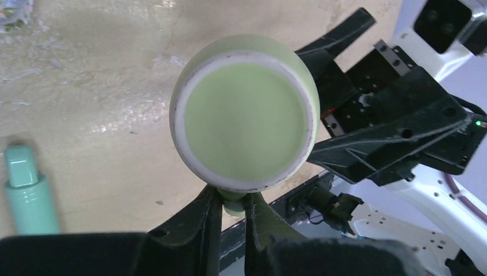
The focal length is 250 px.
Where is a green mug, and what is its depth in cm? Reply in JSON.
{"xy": [244, 108], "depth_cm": 9.4}
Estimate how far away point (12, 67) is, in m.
0.214
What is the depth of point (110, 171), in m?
0.306
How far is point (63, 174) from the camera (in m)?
0.273
